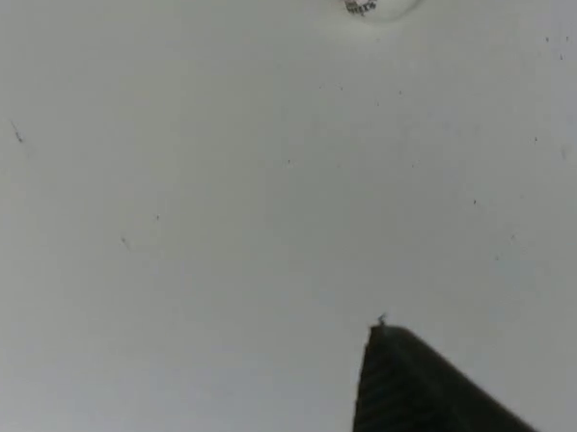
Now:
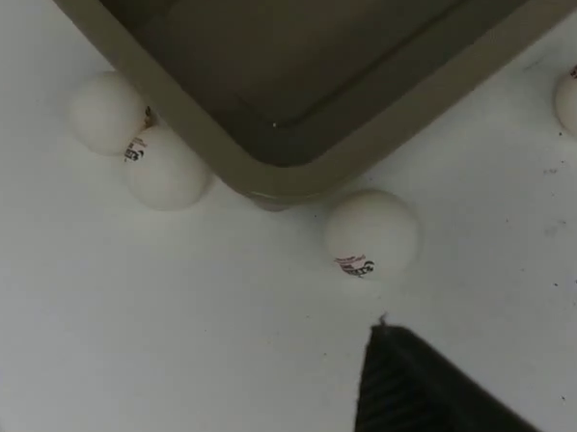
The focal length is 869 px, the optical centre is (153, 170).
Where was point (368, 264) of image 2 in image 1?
[371, 0]
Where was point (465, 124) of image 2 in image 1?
out of view
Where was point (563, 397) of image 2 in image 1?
[536, 138]
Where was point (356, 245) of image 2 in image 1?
out of view
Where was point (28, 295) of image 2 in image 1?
[49, 15]
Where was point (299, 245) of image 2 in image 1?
out of view
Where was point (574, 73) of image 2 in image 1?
out of view
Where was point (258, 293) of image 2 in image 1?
[265, 29]
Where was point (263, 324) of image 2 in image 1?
[268, 56]
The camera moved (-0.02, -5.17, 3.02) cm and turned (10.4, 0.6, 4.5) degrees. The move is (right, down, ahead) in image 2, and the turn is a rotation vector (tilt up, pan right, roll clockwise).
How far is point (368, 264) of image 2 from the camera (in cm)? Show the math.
Same point in image 1: (371, 0)
Lens distortion: small
Corrected for the turn = (371, 0) rotated by (-10.4, -0.6, -4.5) degrees = (349, 144)
Shift in y = 144 - 264 = -120 px
Pixels from centre = 144 - 170 = -26 px
Depth = (focal length * move down - pixels from centre * move ahead) / shift = (869 * (-5.17) - (-26) * 3.02) / (-120) = (-4492.73 - (-78.52)) / (-120) = -4414.21 / (-120) = 36.8 cm
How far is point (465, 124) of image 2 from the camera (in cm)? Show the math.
Same point in image 1: out of view, so can't triangulate
Depth by eye ≈ 43.3 cm
